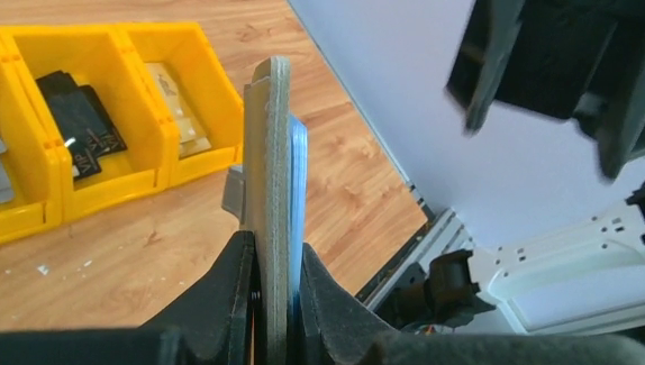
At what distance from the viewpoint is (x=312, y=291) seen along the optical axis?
98 mm

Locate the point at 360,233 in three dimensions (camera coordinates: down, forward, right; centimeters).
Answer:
(7.8, 75.9, 5.7)

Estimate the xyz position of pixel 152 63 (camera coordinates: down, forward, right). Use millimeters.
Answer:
(-150, 596, -215)

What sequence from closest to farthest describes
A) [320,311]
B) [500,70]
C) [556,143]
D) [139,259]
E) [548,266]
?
1. [320,311]
2. [500,70]
3. [139,259]
4. [548,266]
5. [556,143]

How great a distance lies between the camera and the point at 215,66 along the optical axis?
583 mm

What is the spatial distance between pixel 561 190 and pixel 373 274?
385 millimetres

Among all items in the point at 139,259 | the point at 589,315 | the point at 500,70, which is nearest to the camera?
the point at 500,70

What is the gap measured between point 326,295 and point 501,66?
13.9cm

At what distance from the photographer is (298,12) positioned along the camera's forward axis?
1.005 meters

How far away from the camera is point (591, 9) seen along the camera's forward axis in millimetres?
222

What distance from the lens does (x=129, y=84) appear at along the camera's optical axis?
19.37 inches

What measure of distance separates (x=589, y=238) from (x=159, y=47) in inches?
21.14

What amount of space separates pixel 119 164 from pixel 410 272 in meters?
0.488

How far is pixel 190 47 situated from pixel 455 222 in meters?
0.625

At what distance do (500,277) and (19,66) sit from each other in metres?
0.563

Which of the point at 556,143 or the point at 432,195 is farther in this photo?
the point at 432,195

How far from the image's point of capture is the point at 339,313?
0.087m

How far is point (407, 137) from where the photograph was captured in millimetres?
984

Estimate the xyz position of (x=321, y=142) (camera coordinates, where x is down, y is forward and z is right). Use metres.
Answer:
(-0.065, 0.795, -0.002)

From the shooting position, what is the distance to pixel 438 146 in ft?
3.149

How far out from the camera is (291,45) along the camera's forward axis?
0.860 metres

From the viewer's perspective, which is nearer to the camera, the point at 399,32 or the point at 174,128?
the point at 174,128

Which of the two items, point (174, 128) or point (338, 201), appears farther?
point (338, 201)
